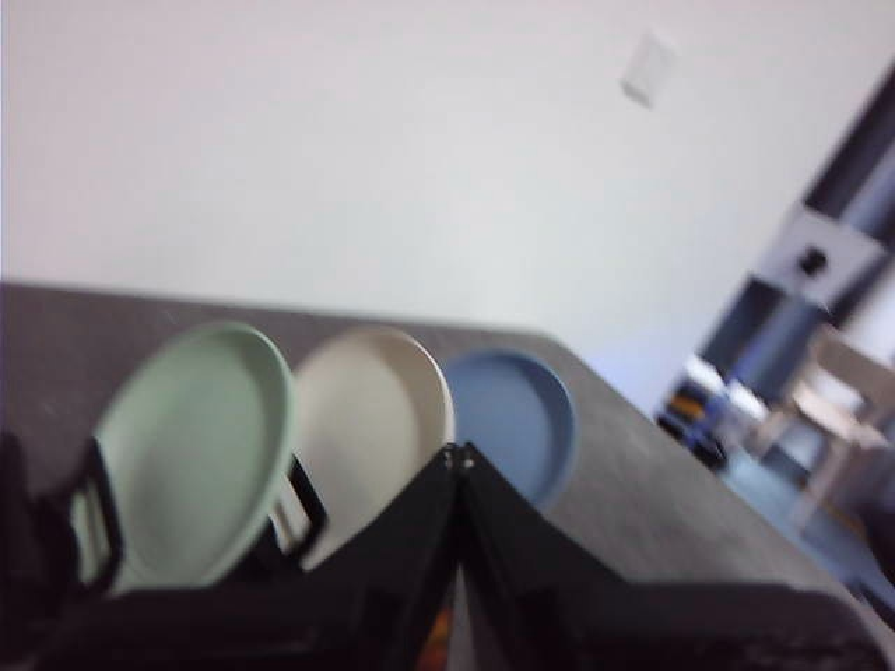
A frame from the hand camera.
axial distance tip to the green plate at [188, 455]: 295mm
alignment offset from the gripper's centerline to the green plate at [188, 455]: 195mm to the left and 170mm down
